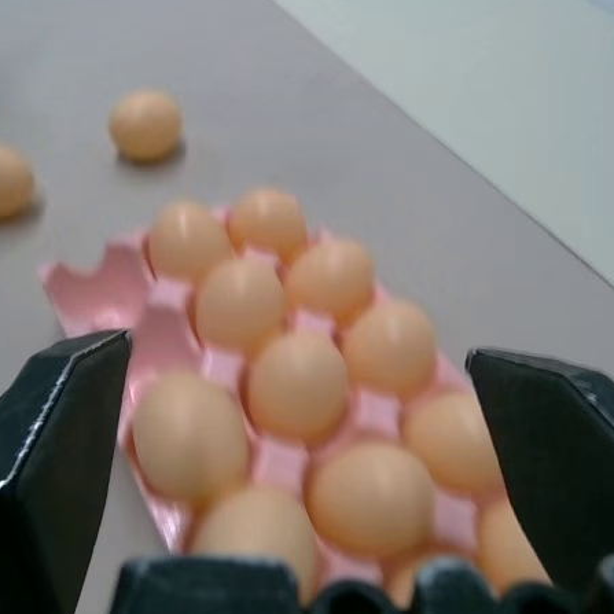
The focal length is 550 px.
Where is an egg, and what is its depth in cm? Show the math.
Pixel: (260, 521)
Edges: (210, 510), (317, 557)
Apparent size = sqrt((317 - 210)^2 + (557 - 510)^2) = 117 px
Real size ≈ 3.8 cm
Depth = focal length * real size / apparent size = 550 * 3.8 / 117 = 17.9 cm
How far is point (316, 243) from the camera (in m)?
0.269
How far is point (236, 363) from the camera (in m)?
0.225
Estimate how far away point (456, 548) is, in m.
0.187
